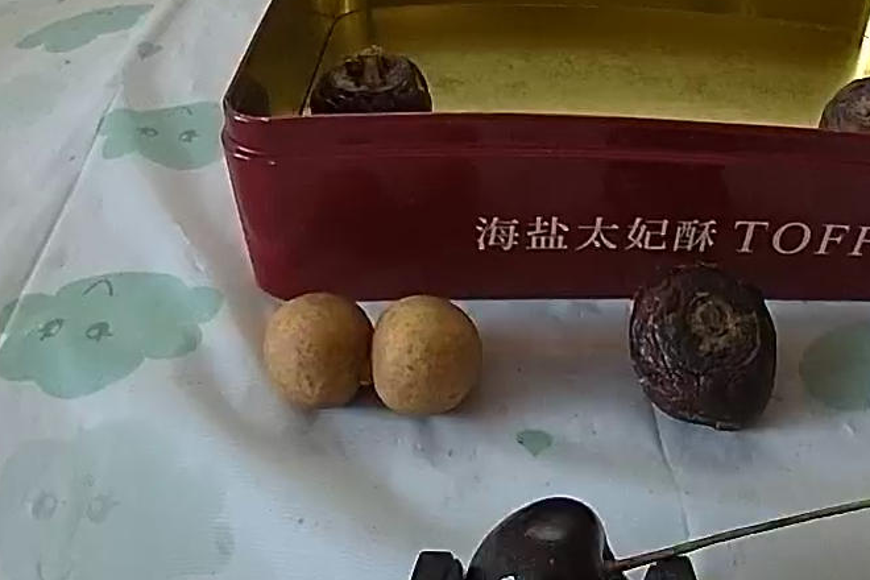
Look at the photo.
Query: Which image half, left or right, should the arm drop a lid in so it is on the other side from the part of the red toffee tin at x=666, y=224?
Result: Left.
Query: A card covers exactly one half of the image, left or right. Which half must it be if the part of the red toffee tin at x=666, y=224 is hidden?
Result: Right.
